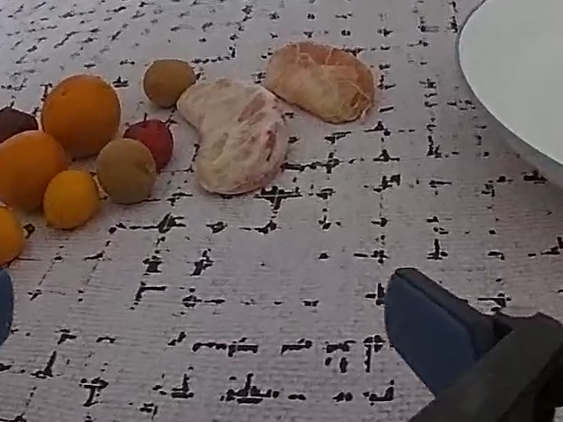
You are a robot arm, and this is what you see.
Question: Let's figure out how wide the brownish-yellow fruit at [124, 166] is. Reply in plain English.
Answer: Approximately 1.0 in.

Question: Tell me the distance between the yellow-brown fruit at [84, 109] and the brownish-yellow fruit at [124, 166]. Reply in plain English.
Answer: ~2.0 in

Question: I want to know how far the yellow-brown fruit at [84, 109] is from the camera. Reply in plain English.
Answer: It's 12.8 in away.

